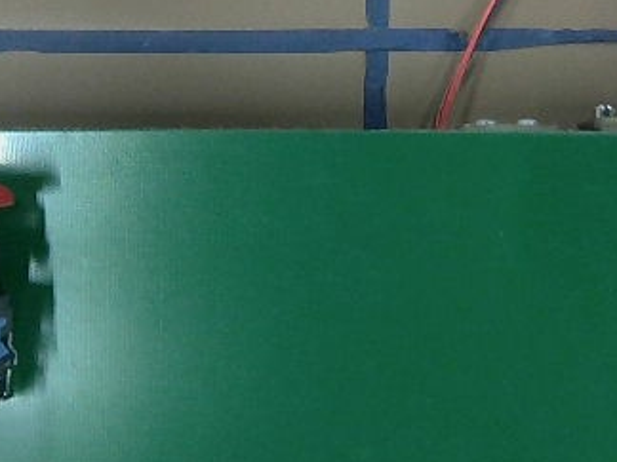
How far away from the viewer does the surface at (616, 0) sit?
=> 35.1 centimeters.
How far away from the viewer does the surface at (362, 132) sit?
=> 28.9 centimeters.
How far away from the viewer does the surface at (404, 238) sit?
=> 29.0 centimeters.
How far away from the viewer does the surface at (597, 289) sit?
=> 28.6 centimeters.
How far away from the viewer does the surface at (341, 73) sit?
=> 36.0 centimeters.
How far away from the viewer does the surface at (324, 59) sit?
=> 36.1 centimeters.
